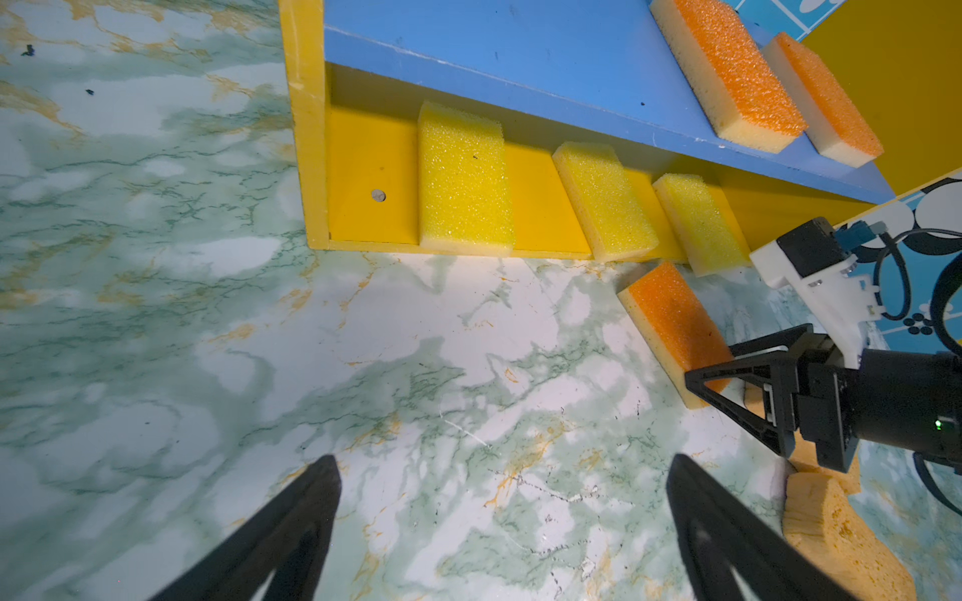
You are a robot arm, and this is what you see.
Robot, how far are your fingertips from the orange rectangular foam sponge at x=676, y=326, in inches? 10.8 inches
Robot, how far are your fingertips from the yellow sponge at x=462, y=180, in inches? 8.0 inches
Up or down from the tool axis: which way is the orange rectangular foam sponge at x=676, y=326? down
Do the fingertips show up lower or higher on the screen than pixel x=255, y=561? higher
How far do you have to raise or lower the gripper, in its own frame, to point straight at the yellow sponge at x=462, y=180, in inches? 1.5 inches up
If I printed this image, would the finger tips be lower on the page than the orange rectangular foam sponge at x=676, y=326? yes
